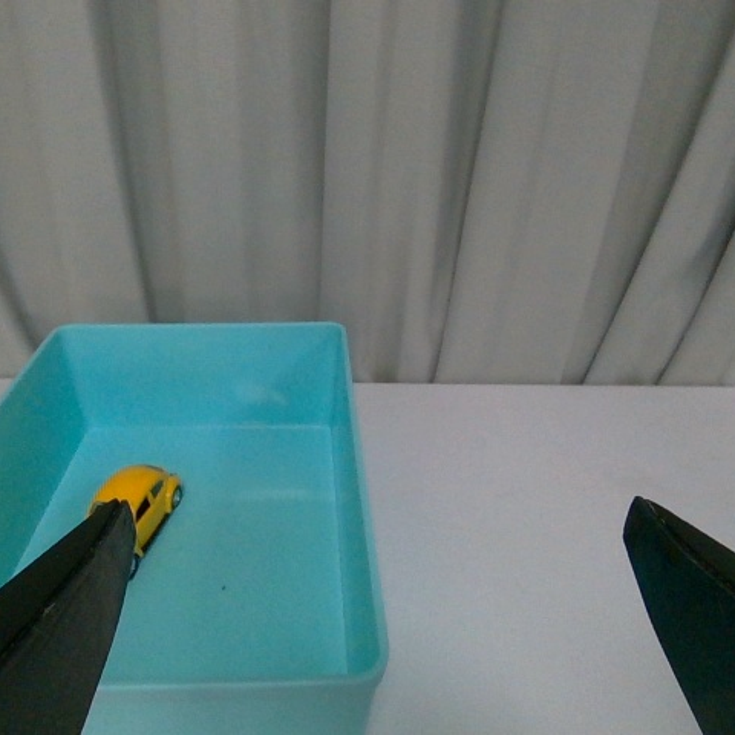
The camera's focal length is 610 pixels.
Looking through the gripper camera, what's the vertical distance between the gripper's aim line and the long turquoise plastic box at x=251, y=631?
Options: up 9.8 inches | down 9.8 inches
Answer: down 9.8 inches
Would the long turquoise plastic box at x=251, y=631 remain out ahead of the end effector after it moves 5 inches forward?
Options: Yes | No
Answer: Yes
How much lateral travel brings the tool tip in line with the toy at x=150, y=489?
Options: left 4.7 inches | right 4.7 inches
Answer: left 4.7 inches
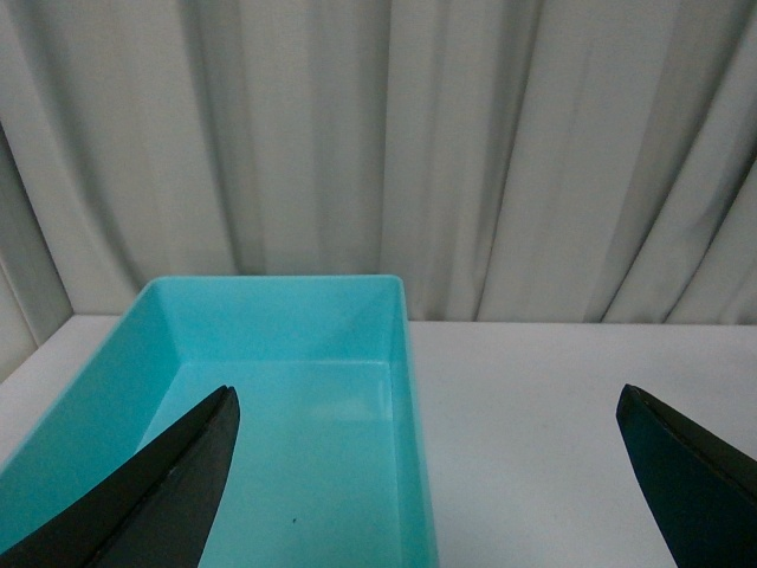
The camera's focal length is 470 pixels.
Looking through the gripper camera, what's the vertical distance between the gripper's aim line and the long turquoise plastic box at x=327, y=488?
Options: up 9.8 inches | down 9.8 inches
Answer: down 9.8 inches
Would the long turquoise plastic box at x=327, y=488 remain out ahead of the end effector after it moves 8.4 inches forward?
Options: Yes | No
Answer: No
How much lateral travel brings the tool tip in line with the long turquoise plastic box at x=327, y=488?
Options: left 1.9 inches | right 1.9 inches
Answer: left 1.9 inches
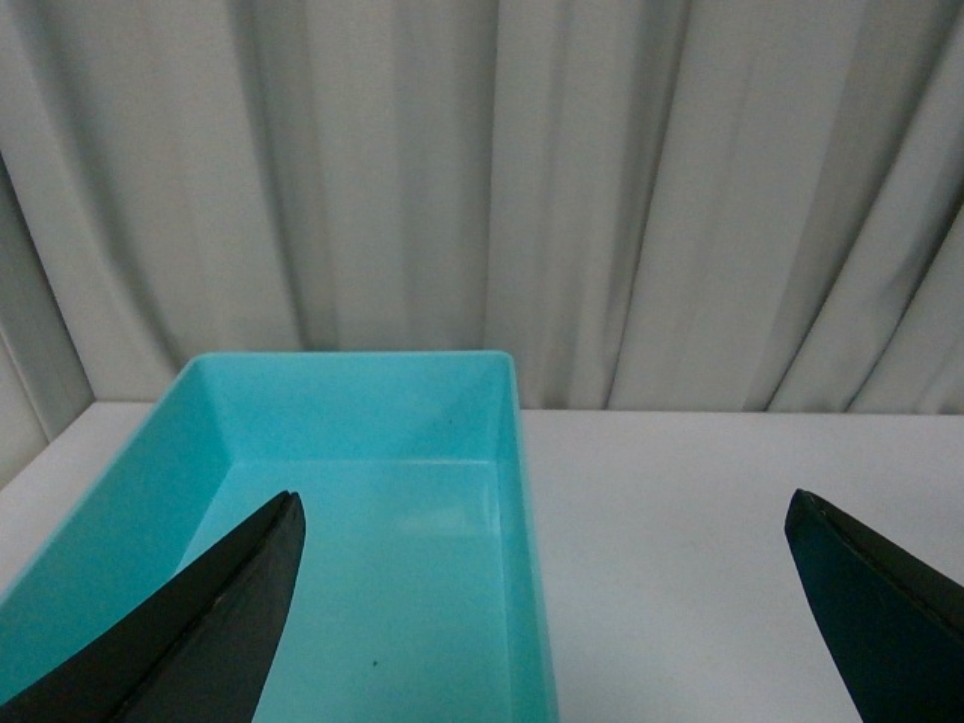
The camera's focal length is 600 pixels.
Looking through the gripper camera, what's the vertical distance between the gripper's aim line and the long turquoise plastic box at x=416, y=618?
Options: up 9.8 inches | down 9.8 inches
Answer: down 9.8 inches
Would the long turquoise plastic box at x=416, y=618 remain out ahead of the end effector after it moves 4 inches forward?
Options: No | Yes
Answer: Yes
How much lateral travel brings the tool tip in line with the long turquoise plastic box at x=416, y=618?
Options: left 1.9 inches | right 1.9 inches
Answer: left 1.9 inches
